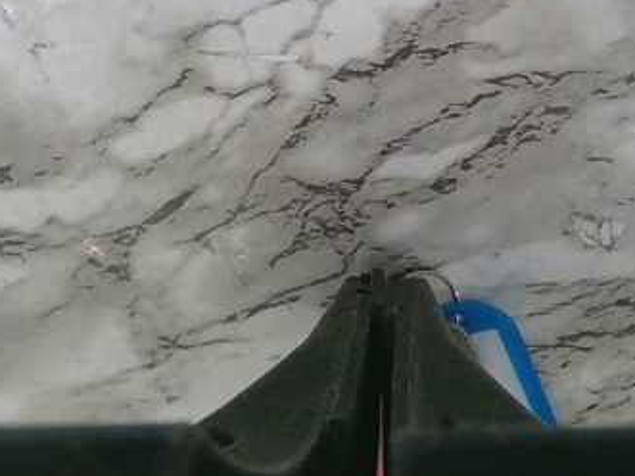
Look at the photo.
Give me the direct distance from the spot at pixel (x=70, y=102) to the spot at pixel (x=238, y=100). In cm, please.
3.2 cm.
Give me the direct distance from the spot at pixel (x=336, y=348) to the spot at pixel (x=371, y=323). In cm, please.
1.2 cm.
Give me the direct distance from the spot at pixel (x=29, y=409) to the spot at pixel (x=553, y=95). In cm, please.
13.3 cm.
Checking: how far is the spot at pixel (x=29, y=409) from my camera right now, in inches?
7.1 in.
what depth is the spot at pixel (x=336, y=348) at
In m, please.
0.105 m.
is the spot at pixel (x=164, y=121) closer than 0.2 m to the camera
Yes.
